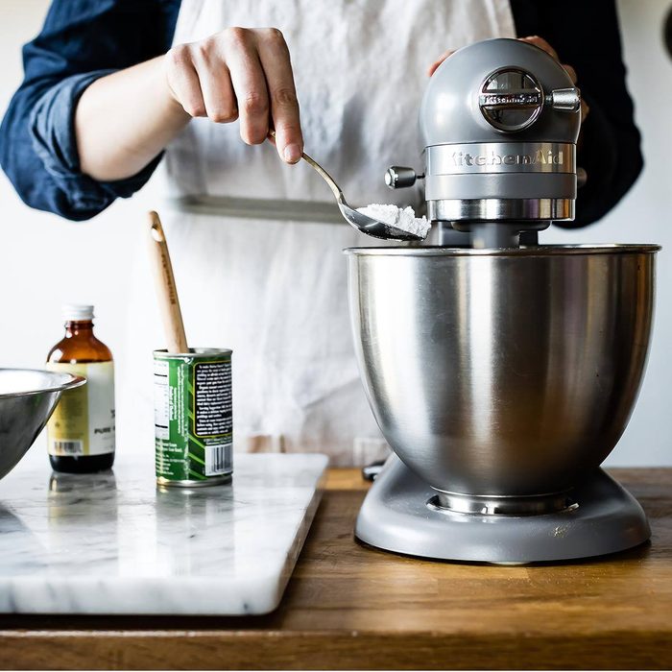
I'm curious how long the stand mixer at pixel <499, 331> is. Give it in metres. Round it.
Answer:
About 0.34 metres
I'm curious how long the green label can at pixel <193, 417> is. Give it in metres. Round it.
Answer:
About 0.10 metres
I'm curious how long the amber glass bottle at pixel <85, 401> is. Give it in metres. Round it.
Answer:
About 0.14 metres
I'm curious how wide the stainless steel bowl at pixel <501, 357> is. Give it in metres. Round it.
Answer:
About 0.18 metres
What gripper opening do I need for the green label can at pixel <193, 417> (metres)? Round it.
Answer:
About 0.06 metres
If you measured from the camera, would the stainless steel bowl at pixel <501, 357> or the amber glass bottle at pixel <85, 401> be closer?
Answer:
The stainless steel bowl
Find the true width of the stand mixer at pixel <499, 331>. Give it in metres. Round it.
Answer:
About 0.19 metres
